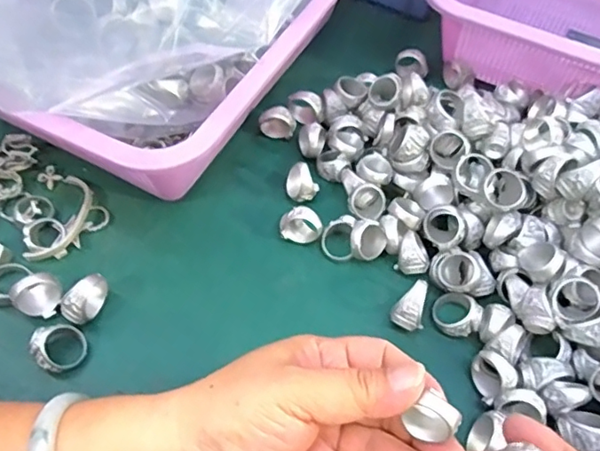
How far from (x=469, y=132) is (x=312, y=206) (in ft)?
0.372

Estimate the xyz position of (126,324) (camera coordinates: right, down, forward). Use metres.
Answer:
(-0.102, 0.058, 0.321)

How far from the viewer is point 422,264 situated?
34.3cm

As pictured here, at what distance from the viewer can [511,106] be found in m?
0.408

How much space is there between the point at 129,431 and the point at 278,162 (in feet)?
0.747

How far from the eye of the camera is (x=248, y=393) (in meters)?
0.213

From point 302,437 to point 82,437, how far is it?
0.088 m

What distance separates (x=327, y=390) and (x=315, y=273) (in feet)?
0.464

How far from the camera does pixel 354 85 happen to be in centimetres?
41.6

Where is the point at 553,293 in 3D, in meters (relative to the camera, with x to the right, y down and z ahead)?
(0.144, 0.038, 0.311)

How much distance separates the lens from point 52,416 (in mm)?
225

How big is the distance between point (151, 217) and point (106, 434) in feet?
0.556

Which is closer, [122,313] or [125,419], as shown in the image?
[125,419]

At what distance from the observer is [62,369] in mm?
296

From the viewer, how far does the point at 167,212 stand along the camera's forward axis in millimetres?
367

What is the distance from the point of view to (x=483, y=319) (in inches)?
12.55

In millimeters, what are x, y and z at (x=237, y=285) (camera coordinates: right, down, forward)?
(-39, 37, 341)

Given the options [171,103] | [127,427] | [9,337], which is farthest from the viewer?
[171,103]

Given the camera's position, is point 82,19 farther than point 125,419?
Yes

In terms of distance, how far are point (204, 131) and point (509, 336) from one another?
206mm

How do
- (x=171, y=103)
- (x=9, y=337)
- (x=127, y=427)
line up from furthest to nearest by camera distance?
(x=171, y=103)
(x=9, y=337)
(x=127, y=427)

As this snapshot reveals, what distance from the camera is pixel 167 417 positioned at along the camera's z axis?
0.221 meters

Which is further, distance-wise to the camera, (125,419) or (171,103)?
(171,103)
